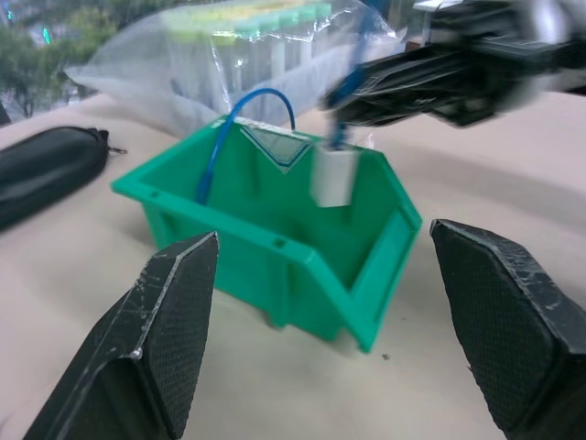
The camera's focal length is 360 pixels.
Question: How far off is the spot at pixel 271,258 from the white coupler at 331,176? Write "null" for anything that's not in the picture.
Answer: 2.9 in

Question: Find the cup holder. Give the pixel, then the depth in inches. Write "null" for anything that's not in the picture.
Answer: null

